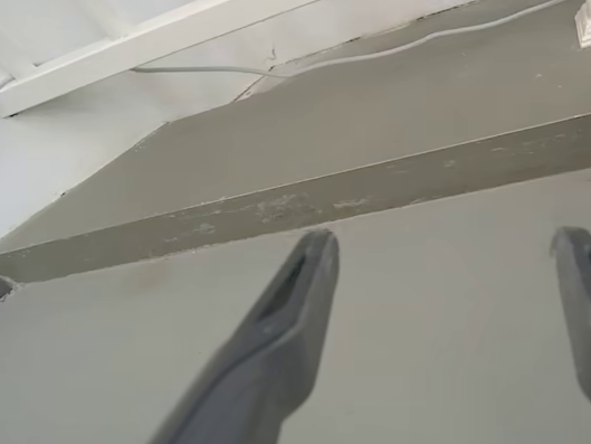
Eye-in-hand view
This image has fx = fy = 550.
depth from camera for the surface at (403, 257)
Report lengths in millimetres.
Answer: approx. 592 millimetres
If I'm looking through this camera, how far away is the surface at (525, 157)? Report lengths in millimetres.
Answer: approx. 540 millimetres
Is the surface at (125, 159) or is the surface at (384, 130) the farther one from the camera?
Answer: the surface at (125, 159)
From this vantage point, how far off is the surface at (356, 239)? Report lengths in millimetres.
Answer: approx. 652 millimetres
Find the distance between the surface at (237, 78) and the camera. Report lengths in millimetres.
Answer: approx. 965 millimetres
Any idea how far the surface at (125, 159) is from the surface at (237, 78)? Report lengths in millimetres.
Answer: approx. 227 millimetres
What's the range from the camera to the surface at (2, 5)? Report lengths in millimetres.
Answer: approx. 843 millimetres
